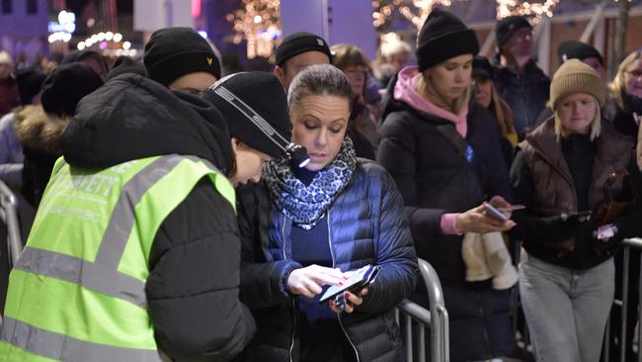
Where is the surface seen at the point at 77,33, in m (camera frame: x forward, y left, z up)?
(49.56, 16.01, 9.71)

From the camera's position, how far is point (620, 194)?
4.28 m

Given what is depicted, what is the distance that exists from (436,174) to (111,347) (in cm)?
231

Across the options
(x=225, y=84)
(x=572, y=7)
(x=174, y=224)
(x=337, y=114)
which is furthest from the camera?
(x=572, y=7)

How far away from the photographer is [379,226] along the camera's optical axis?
2.98 m

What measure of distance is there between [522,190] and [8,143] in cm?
408

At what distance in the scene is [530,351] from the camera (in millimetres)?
6160

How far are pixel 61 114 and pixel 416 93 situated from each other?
209 cm

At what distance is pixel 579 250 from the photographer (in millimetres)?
4328

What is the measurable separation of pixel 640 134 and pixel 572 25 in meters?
12.4

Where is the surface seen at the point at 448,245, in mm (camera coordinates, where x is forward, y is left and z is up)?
(3979, -675, -341)

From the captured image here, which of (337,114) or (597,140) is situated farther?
(597,140)

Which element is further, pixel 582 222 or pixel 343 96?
pixel 582 222

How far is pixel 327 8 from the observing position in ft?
20.7

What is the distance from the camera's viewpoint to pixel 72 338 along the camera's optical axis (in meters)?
2.10

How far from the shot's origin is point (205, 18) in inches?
1507

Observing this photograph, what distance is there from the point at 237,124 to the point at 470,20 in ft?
58.2

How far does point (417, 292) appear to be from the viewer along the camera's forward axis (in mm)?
3939

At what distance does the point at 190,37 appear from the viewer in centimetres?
411

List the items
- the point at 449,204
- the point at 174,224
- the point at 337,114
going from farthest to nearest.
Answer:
the point at 449,204
the point at 337,114
the point at 174,224

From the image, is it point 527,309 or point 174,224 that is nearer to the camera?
point 174,224

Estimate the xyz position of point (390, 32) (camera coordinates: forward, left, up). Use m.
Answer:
(21.08, -1.95, 4.16)

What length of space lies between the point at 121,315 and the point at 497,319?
2396 millimetres
